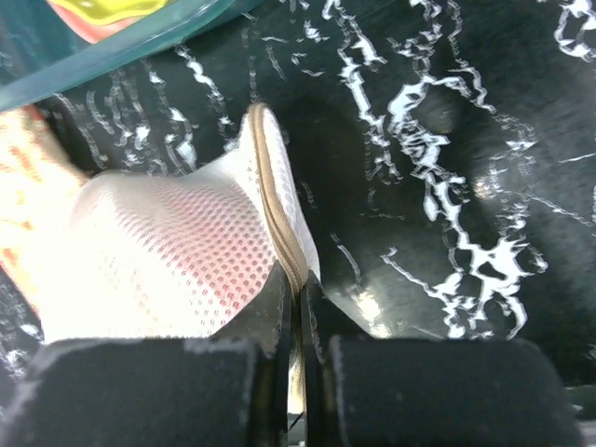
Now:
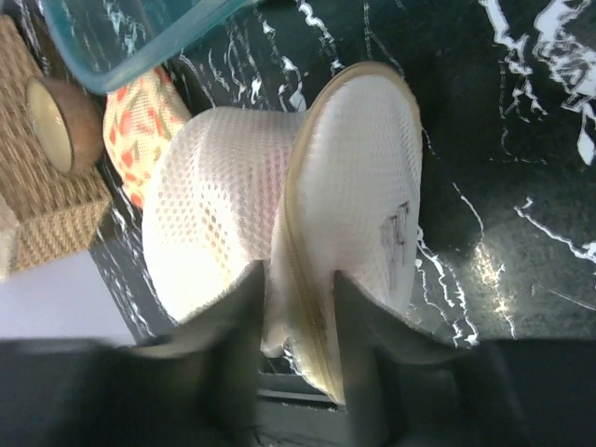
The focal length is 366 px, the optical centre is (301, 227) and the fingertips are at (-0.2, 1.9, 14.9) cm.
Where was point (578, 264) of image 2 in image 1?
[431, 302]
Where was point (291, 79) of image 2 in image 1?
[179, 130]
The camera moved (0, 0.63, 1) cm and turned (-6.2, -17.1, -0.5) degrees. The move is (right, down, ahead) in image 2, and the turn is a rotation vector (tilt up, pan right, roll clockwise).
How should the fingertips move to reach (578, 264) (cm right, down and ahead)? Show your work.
Match in image 1: (431, 302)
Lens distortion: small
Without the rotation = (431, 302) rotated by (6.2, 17.1, 0.5) degrees = (569, 272)
Disparity in x = 569 - 578 = -9 px, too small to triangulate
Depth: about 20.7 cm
Right of the camera: about 15.9 cm
Down from the camera: about 2.1 cm
Offset = (right, down, depth) - fingertips = (15.9, 2.1, 20.7) - (-0.2, 1.9, 14.9) = (16.1, 0.2, 5.8) cm
Between the fingers? no
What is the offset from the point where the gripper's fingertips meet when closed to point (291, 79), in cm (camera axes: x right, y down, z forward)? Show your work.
Match in image 1: (179, 130)
Lens distortion: small
Without the rotation = (179, 130) rotated by (6.2, 17.1, 0.5) degrees = (291, 92)
Disparity in y = 92 - 79 = 13 px
Pixels from centre = 92 - 227 = -135 px
Depth = (focal length * move down - pixels from centre * move ahead) / disparity = (366 * 0.63 - (-135) * 1) / 13 = (230.58 - (-135)) / 13 = 365.58 / 13 = 28.1 cm
Right of the camera = (x - centre x) * depth / focal length = (291 - 301) * 28.1 / 366 = -0.8 cm
Down from the camera = (y - centre y) * depth / focal length = (79 - 227) * 28.1 / 366 = -11.4 cm
Offset = (right, down, depth) - fingertips = (-0.8, -11.4, 28.1) - (-0.2, 1.9, 14.9) = (-0.6, -13.3, 13.2) cm
Between the fingers? no
